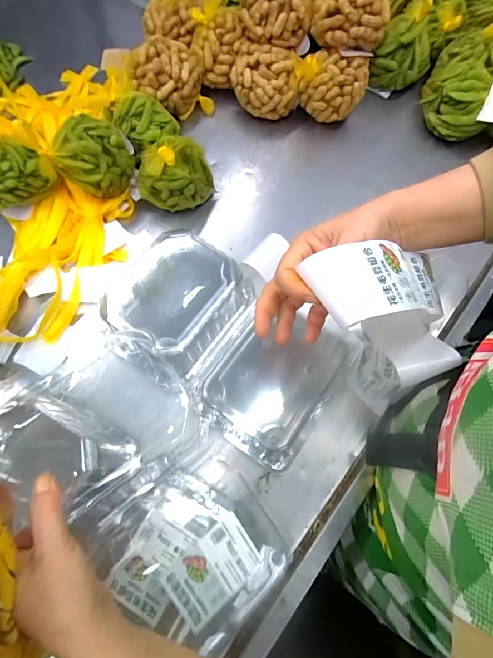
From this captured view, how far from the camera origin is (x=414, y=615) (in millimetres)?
353

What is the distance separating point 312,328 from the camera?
34.4 centimetres

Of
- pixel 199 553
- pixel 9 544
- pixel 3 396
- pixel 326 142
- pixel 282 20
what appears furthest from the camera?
pixel 326 142

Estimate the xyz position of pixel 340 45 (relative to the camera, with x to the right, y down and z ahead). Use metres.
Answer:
(0.140, -0.421, 0.537)

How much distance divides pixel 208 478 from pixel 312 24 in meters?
0.67

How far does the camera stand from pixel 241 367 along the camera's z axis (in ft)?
1.40

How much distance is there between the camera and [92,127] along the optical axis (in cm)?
47.0

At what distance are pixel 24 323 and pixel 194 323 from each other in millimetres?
254

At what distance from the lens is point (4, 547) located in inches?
8.87

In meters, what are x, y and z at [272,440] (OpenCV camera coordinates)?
(0.030, 0.127, 0.413)

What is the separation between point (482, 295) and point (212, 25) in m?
0.58

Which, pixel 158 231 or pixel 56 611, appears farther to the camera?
pixel 158 231

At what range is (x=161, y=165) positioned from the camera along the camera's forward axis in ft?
1.58

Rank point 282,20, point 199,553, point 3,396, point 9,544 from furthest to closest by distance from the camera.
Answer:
1. point 282,20
2. point 3,396
3. point 199,553
4. point 9,544

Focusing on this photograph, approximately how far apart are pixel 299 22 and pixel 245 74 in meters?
0.10

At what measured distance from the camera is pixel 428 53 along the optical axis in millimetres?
600

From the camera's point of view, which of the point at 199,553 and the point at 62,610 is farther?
the point at 199,553

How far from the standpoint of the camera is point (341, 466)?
47.0 centimetres

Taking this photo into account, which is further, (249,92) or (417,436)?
(249,92)

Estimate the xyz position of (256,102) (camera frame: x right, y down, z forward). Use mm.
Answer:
(16, -365, 584)

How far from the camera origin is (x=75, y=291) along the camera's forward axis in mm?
494

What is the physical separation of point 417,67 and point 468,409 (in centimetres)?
64.9

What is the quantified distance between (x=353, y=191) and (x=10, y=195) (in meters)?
0.52
